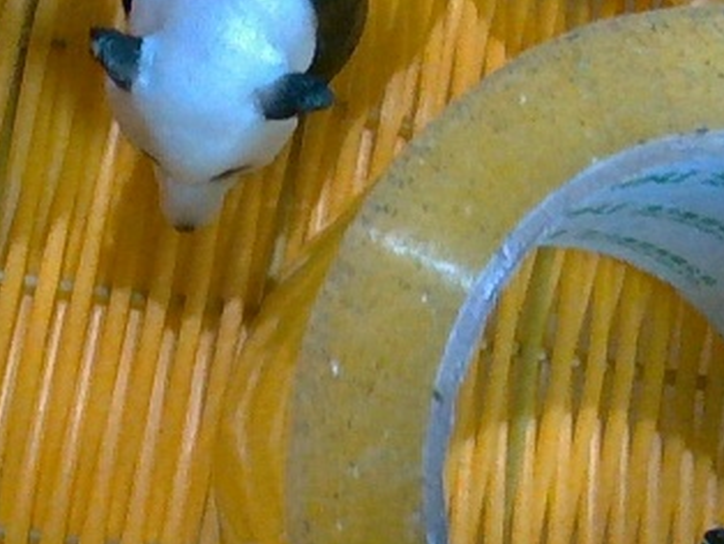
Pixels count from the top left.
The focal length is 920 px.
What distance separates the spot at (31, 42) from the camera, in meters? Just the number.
0.140

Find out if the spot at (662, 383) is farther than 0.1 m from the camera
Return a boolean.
True

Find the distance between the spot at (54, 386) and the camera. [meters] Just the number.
0.133

